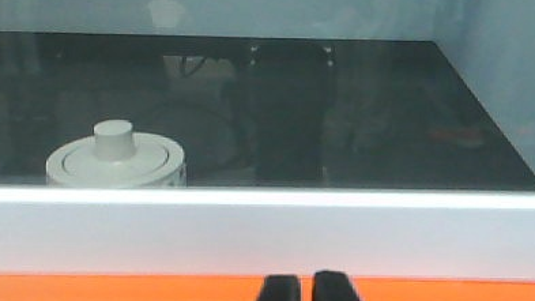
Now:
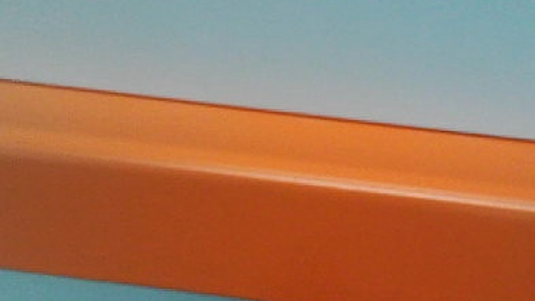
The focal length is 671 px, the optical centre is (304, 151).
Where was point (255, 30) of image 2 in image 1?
[204, 236]
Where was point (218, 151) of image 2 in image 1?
[193, 289]
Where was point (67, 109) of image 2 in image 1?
[125, 276]
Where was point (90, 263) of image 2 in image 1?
out of view
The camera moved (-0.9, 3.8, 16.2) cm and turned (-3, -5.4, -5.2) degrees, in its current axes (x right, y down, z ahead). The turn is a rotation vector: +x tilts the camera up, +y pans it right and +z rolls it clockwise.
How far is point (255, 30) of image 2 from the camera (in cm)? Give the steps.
Same point in image 1: (204, 236)
Lens distortion: small
With the camera's turn undone = (204, 236) rotated by (3, 5.4, 5.2) degrees = (263, 193)
Shift in y = 193 − 30 = 163 px
Pixels from centre = 193 − 151 = 42 px
Depth = (focal length × move down − pixels from centre × move ahead) ÷ shift = (671 × 3.8 − 42 × 16.2) ÷ 163 = (2549.8 − 680.4) ÷ 163 = 1869.4 ÷ 163 = 11.5 cm
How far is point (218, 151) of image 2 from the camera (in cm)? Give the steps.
Same point in image 1: (193, 289)
Lens distortion: small
With the camera's turn undone = (193, 289) rotated by (3, 5.4, 5.2) degrees = (248, 244)
Shift in y = 244 − 151 = 93 px
Pixels from centre = 244 − 151 = 93 px
Depth = (focal length × move down − pixels from centre × move ahead) ÷ shift = (671 × 3.8 − 93 × 16.2) ÷ 93 = (2549.8 − 1506.6) ÷ 93 = 1043.2 ÷ 93 = 11.2 cm
